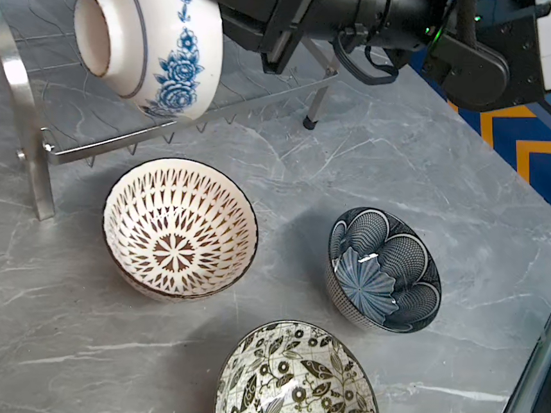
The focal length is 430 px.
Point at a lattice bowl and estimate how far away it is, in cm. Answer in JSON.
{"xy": [178, 214], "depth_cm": 36.8}
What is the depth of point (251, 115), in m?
0.501
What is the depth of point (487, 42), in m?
0.285
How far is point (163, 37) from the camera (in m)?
0.253
